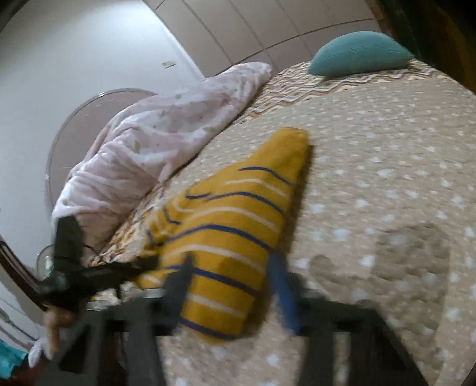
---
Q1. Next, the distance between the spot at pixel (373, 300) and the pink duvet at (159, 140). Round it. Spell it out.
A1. Sixty-six centimetres

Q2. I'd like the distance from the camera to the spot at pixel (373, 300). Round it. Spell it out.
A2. Eleven centimetres

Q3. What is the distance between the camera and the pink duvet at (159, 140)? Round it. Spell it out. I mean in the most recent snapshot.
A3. Fifty-nine centimetres

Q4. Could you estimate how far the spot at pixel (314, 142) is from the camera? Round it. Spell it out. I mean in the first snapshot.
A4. Thirty-two centimetres

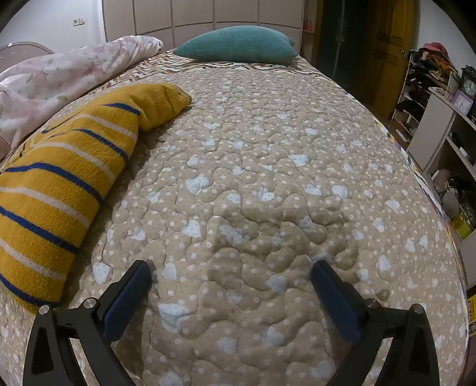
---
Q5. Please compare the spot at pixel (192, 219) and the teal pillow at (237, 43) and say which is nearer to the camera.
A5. The spot at pixel (192, 219)

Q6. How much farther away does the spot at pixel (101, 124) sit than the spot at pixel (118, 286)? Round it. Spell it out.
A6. Six centimetres

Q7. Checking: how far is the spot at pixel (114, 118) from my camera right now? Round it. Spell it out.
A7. Fourteen centimetres

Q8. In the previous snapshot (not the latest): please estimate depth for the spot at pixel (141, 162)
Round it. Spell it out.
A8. Fifty-seven centimetres

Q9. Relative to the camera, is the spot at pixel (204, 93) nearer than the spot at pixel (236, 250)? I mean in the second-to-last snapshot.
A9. No

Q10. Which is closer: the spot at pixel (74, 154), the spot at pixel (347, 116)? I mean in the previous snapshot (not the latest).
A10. The spot at pixel (347, 116)

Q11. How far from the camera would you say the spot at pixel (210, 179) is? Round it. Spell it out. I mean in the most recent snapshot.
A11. Fifteen centimetres

